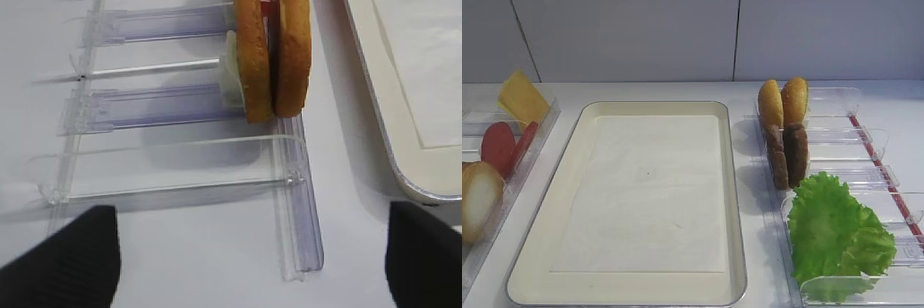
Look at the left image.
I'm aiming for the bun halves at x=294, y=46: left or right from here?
The bun halves at x=294, y=46? right.
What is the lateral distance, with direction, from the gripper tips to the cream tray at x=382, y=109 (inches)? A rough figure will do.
Should be 4 inches right.
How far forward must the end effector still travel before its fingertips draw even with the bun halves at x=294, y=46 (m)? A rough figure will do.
About 0.16 metres along the axis.
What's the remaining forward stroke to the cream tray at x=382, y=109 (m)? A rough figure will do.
I'd say 0.21 metres.
